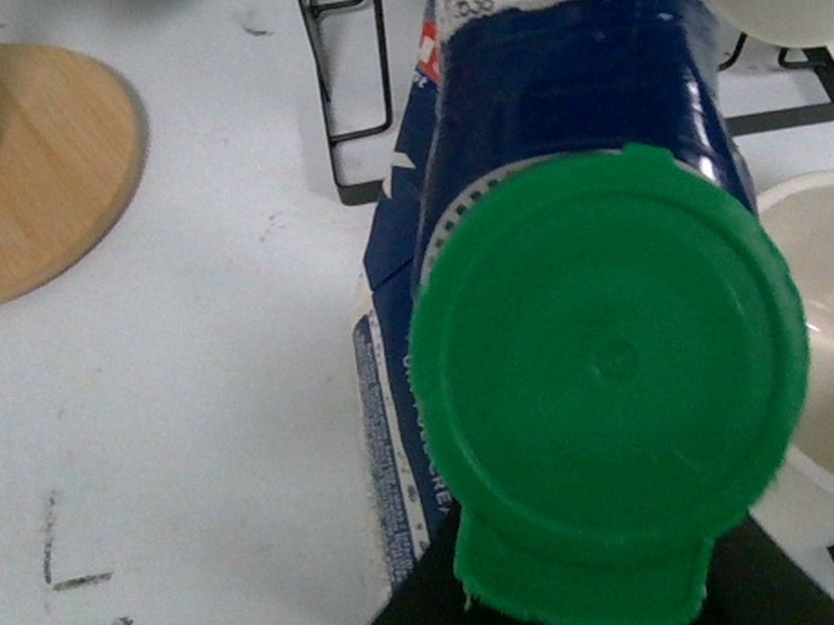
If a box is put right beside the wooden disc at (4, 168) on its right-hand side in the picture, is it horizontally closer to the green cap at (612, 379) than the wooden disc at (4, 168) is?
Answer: yes
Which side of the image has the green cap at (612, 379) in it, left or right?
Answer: right
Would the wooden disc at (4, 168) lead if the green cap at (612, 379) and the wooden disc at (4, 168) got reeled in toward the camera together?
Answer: no
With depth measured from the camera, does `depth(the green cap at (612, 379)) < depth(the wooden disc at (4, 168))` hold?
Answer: yes
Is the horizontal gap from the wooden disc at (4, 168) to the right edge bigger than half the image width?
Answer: yes
